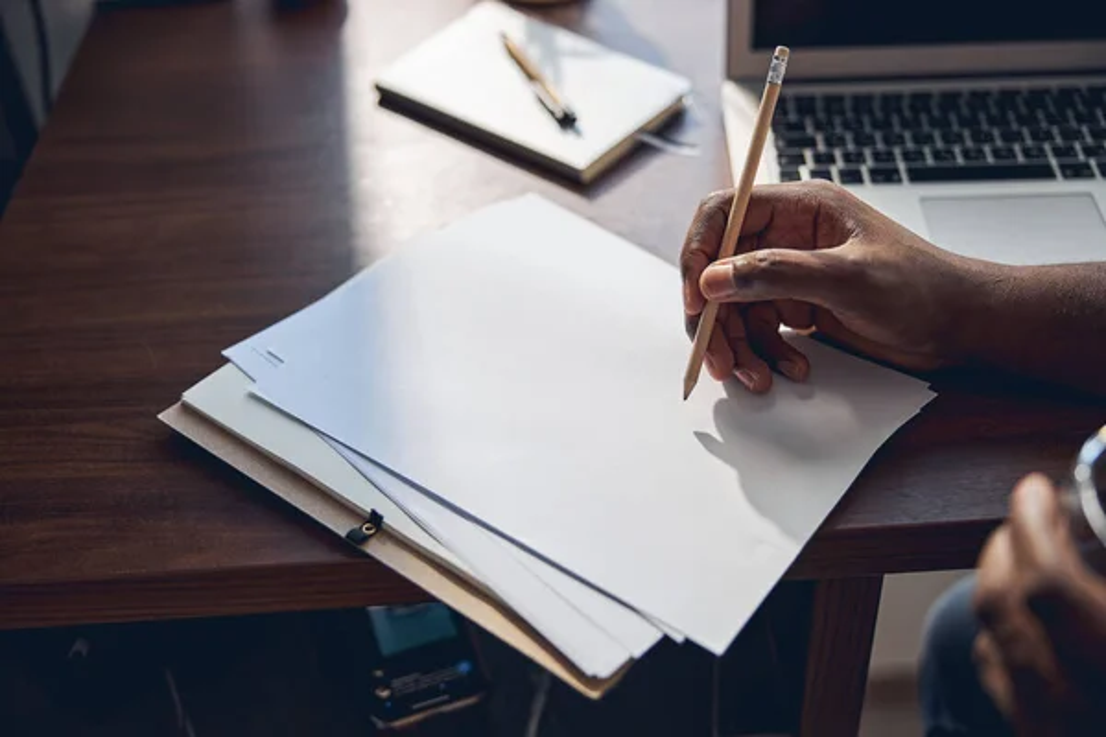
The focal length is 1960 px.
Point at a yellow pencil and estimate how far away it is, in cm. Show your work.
Pixel: (740, 209)
Edges: (684, 397), (784, 46)
Size in pixels = sqrt((784 - 684)^2 + (397 - 46)^2) = 365 px
Real size: about 19.3 cm
Depth = focal length * real size / size in pixels = 1960 * 19.3 / 365 = 103.6 cm
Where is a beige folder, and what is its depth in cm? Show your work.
Pixel: (384, 548)
Edges: (170, 408), (605, 691)
Size in pixels = sqrt((605 - 170)^2 + (691 - 408)^2) = 519 px
Real size: about 26.1 cm
Depth = focal length * real size / size in pixels = 1960 * 26.1 / 519 = 98.6 cm
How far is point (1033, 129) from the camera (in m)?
1.212
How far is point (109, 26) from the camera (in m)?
1.385
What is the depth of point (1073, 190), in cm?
117.0
